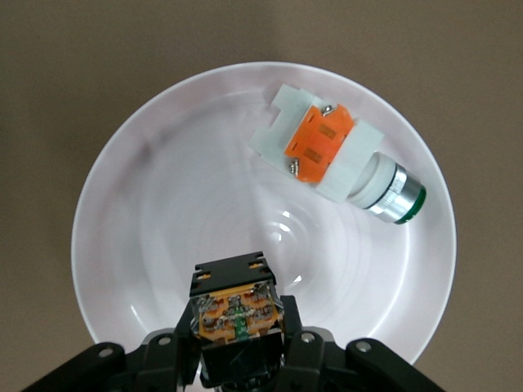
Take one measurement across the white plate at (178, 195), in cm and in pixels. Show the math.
True size ≈ 17.7 cm
Edge pixels: (78, 201), (452, 217)
Apparent size = sqrt((452 - 78)^2 + (217 - 201)^2) = 374 px
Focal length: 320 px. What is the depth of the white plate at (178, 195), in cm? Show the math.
Depth = focal length * true size / apparent size = 320 * 17.7 / 374 = 15.1 cm
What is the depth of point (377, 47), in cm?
16.1
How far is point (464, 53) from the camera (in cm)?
16.4
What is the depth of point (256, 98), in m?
0.151
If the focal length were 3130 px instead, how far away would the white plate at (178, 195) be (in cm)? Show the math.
Depth = focal length * true size / apparent size = 3130 * 17.7 / 374 = 148.1 cm
